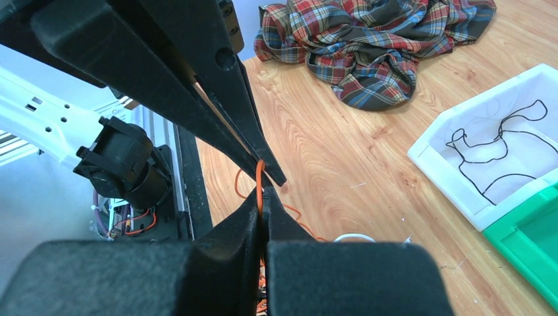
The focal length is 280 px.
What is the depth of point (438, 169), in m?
0.333
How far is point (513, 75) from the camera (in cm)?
43.1
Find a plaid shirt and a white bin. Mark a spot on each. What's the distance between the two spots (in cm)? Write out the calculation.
Plaid shirt: at (361, 39), depth: about 45.6 cm
White bin: at (530, 160), depth: about 34.7 cm
Offset in the image plane: about 26.3 cm
Depth offset = 45.6 - 34.7 = 10.9 cm
Straight-line distance = sqrt(offset in the image plane^2 + depth offset^2) = sqrt(26.3^2 + 10.9^2) = 28.5 cm
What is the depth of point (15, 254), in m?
0.461
